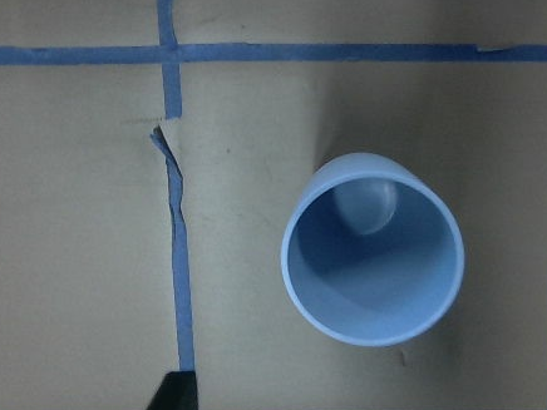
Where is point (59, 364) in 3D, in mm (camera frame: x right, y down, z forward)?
(-138, 103, 396)

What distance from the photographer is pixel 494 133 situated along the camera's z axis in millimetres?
333

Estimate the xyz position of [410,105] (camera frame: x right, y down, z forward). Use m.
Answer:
(0.080, -0.058, 0.332)

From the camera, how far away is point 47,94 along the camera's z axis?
1.139 feet

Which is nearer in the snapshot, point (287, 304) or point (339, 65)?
point (339, 65)

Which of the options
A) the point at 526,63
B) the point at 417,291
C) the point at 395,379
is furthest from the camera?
the point at 395,379

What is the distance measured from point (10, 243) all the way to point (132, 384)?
0.118 metres

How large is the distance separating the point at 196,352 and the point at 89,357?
69 millimetres

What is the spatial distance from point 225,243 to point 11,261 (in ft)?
0.436

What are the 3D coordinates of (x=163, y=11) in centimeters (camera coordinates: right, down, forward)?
(-6.1, -10.9, 32.9)

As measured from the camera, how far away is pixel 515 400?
37.9cm

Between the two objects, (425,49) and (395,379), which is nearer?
(425,49)

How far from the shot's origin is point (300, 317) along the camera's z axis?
0.375 meters

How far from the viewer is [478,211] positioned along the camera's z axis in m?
0.347

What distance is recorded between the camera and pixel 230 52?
1.089ft

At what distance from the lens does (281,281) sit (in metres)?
0.369

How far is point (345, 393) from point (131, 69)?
0.244 m

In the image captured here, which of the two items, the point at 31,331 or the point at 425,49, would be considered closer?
the point at 425,49

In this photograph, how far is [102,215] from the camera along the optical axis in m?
0.365

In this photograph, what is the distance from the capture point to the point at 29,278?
1.249 feet

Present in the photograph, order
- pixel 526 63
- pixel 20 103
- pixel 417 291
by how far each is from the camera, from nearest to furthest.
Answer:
pixel 417 291 → pixel 526 63 → pixel 20 103

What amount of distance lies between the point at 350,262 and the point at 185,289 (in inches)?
4.36

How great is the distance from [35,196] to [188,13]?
145 millimetres
